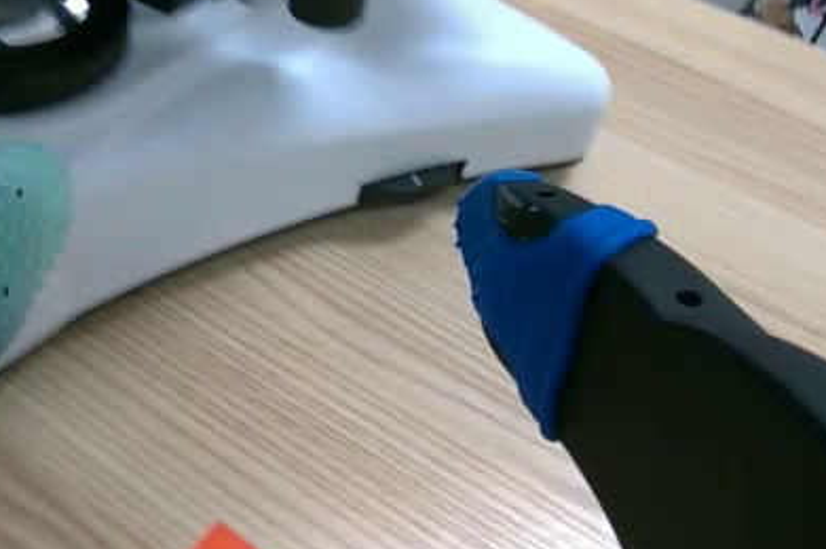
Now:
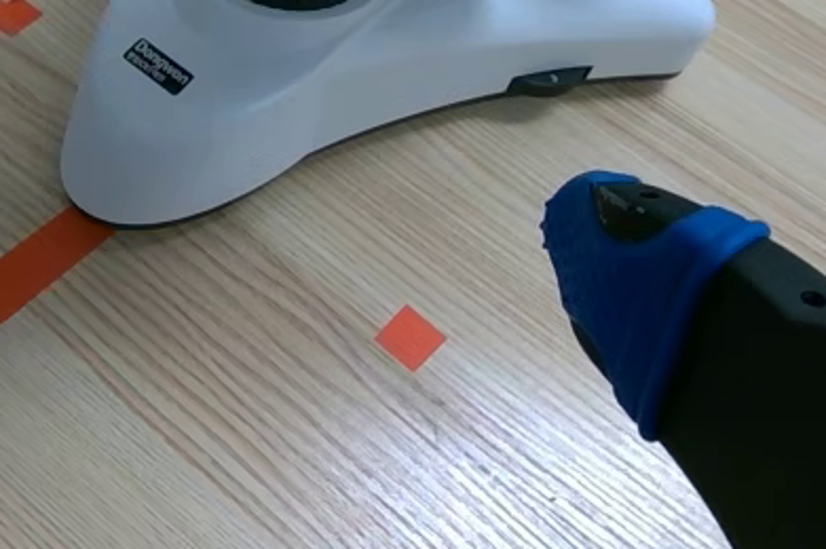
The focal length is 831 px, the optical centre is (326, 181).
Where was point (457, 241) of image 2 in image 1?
[296, 414]
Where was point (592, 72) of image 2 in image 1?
[467, 168]
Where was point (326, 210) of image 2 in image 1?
[108, 390]
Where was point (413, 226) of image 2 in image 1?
[233, 400]
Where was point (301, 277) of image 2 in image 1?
[60, 497]
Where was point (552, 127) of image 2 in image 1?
[425, 243]
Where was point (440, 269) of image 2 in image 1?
[271, 459]
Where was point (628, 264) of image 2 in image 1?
on the gripper
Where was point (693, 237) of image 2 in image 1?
on the gripper
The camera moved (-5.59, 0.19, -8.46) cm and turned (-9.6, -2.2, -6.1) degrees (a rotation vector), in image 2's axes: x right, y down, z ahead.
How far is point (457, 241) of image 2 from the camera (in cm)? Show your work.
In image 1: (296, 414)
Lens distortion: small
With the camera's turn undone = (296, 414) rotated by (9.6, 2.2, 6.1) degrees = (312, 267)
Shift in x = 312 − 457 = -145 px
Pixels from centre = 312 − 326 = -14 px
Depth = (focal length × move right − pixels from centre × move ahead) / shift = (831 × (-5.59) − (-14) × (-8.46)) / (-145) = (-4645.29 − 118.44) / (-145) = -4763.73 / (-145) = 32.9 cm
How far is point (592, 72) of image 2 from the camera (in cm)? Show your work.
In image 1: (467, 168)
Lens distortion: small
With the camera's turn undone = (467, 168) rotated by (9.6, 2.2, 6.1) degrees = (511, 44)
Shift in x = 511 − 592 = -81 px
Pixels from centre = 511 − 326 = 185 px
Depth = (focal length × move right − pixels from centre × move ahead) / shift = (831 × (-5.59) − 185 × (-8.46)) / (-81) = (-4645.29 − (-1565.1)) / (-81) = -3080.19 / (-81) = 38.0 cm
